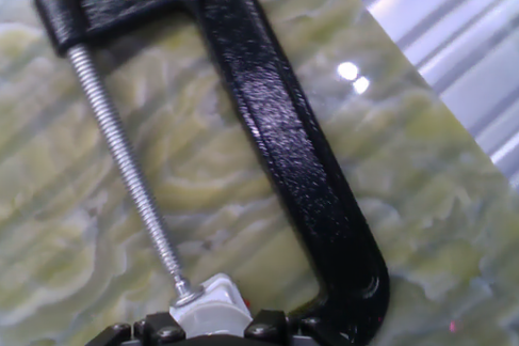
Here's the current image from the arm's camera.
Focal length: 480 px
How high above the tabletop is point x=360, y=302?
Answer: It's 1.6 centimetres up.
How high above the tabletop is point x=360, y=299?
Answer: It's 1.6 centimetres up.
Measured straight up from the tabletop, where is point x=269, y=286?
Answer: Its height is 0.0 centimetres.
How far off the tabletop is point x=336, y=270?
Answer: It's 1.5 centimetres up.
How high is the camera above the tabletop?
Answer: It's 32.7 centimetres up.
